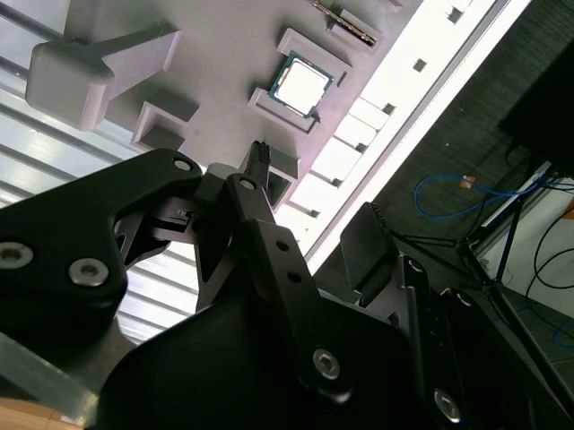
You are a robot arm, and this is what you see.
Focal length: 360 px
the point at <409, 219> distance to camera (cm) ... 136
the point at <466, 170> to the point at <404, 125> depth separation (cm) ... 94
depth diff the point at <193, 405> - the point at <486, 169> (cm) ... -118
